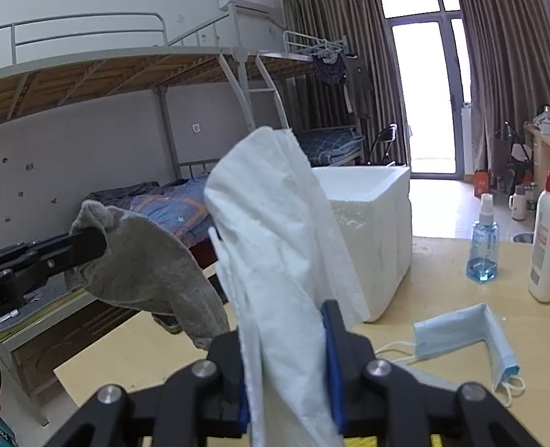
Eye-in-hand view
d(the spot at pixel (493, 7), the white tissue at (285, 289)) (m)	3.8
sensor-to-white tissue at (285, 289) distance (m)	0.1
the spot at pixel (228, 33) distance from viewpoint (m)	2.9
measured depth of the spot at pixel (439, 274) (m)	0.4
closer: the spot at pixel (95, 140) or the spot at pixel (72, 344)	spot at pixel (72, 344)
